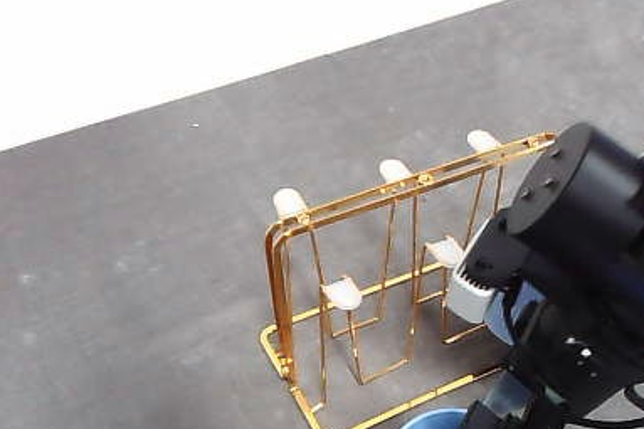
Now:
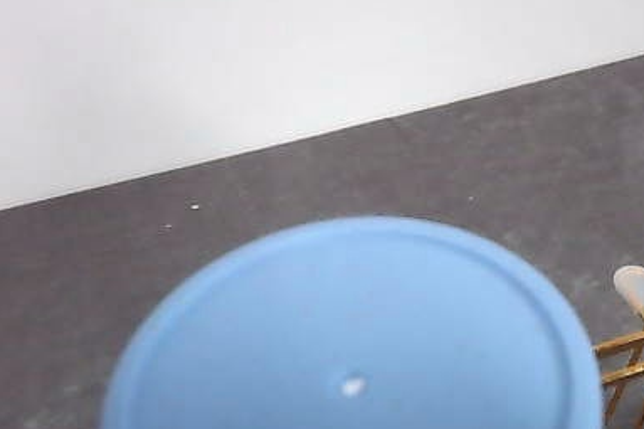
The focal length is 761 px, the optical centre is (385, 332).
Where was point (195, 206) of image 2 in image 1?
[196, 124]
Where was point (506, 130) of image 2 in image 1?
[414, 59]
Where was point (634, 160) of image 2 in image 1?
[504, 76]
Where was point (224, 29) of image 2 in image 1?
out of view
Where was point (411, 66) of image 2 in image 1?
[341, 14]
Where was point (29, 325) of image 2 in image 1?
[98, 209]
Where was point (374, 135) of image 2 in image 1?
[317, 67]
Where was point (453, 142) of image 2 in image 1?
[375, 69]
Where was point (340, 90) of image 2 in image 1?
[291, 34]
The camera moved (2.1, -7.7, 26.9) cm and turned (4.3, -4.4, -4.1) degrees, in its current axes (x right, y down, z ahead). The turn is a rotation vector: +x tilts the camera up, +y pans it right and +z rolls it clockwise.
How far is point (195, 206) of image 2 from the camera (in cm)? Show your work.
Same point in image 1: (196, 124)
Lens distortion: small
With the camera's turn undone = (196, 124) rotated by (-4.3, 4.4, 4.1) degrees = (273, 176)
Parallax in x = 273 − 195 = 78 px
Pixels from centre = 273 − 385 = -112 px
Depth = (focal length × move right − pixels from centre × move ahead) / parallax = (761 × 2.1 − (-112) × 26.9) / 78 = (1598.1 − (-3012.8)) / 78 = 4610.9 / 78 = 59.1 cm
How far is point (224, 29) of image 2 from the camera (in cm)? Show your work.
Same point in image 1: out of view, so can't triangulate
Depth by eye ≈ 57.1 cm
